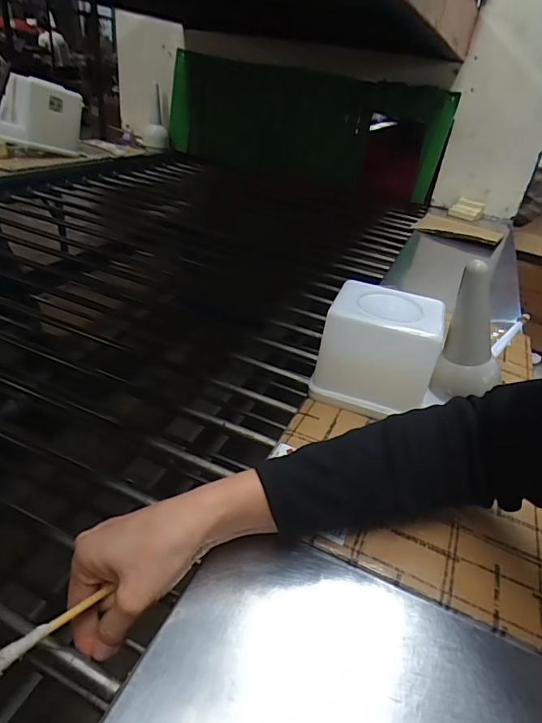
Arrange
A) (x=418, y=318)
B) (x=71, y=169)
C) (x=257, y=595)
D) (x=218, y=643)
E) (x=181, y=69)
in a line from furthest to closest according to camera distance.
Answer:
(x=181, y=69) > (x=71, y=169) > (x=418, y=318) > (x=257, y=595) > (x=218, y=643)

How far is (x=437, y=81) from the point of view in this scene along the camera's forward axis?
125.3 centimetres

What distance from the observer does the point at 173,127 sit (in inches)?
76.38

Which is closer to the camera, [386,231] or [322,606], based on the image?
[322,606]

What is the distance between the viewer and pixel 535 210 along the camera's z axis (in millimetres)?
2154

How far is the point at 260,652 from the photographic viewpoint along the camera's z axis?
0.275 m

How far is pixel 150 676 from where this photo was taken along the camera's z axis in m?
0.255

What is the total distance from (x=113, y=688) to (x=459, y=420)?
11.10 inches

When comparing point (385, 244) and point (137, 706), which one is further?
point (385, 244)

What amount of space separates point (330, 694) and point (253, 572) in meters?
0.085

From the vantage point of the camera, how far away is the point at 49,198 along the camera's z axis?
1191 mm

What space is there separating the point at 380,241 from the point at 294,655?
3.544 ft

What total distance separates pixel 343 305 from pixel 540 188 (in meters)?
2.159

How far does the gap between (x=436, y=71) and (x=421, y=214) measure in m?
0.389

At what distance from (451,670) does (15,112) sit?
5.144 ft

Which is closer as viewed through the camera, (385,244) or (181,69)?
(385,244)

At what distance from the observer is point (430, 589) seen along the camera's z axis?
0.315 m

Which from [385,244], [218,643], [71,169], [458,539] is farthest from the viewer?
[71,169]

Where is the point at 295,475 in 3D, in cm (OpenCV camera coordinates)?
(1.7, 7.7, 30.9)

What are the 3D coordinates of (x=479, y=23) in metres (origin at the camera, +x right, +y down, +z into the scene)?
(0.518, -0.839, 1.137)

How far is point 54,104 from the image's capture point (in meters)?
1.243

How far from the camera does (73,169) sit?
4.241 feet

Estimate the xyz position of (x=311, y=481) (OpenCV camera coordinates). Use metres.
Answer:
(0.027, 0.080, 0.305)
